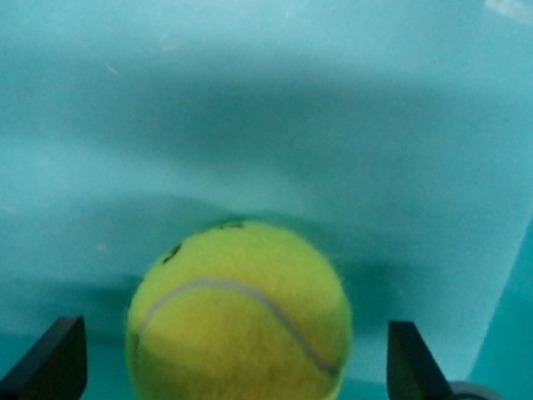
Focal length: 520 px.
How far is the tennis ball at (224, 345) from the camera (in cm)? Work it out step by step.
Real size ~ 6.8 cm
Edges: (134, 381), (346, 299)
Size in pixels = sqrt((346 - 134)**2 + (381 - 299)**2) = 227 px
Distance from the camera = focal length * real size / size in pixels = 520 * 6.8 / 227 = 15.6 cm
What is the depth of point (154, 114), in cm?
17.3
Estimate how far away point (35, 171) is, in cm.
17.3
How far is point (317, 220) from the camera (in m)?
0.190
